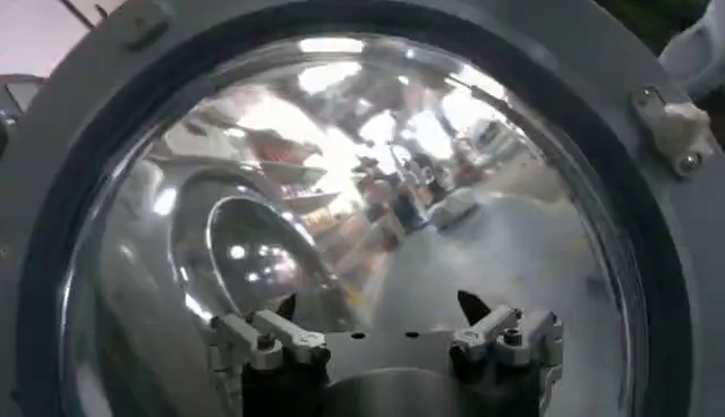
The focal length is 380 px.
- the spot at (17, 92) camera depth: 0.470 metres.
